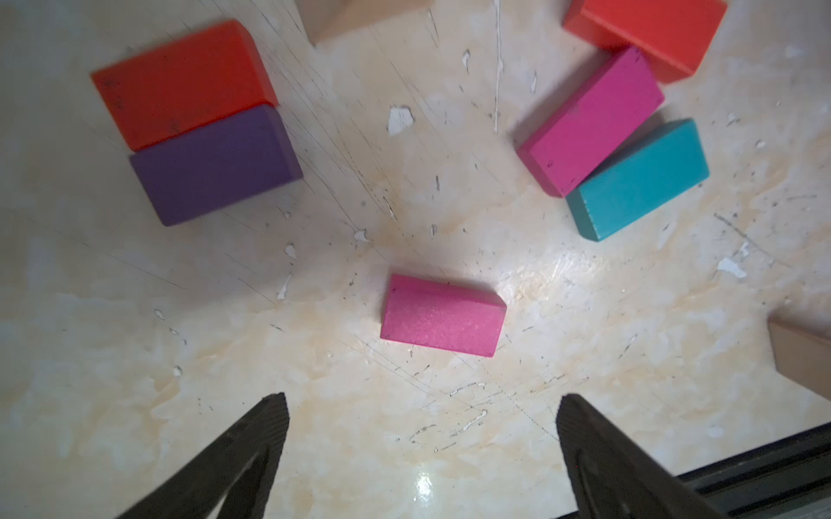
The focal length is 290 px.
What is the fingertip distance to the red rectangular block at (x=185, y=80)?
147 mm
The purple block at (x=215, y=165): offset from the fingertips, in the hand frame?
Left 85 mm, then up 62 mm, then forward 60 mm
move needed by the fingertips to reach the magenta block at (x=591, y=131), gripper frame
Right 78 mm, then up 73 mm, then forward 78 mm
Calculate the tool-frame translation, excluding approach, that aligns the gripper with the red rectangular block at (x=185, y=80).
Left 93 mm, then up 92 mm
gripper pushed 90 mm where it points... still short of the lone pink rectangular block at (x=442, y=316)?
No
